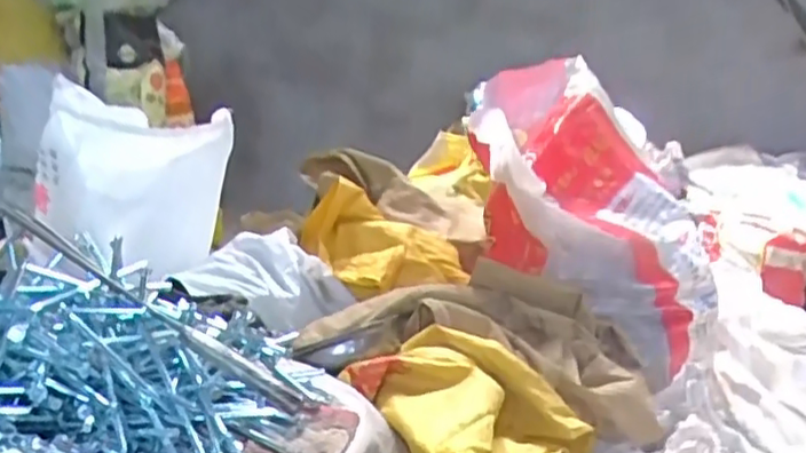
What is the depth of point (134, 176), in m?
1.18
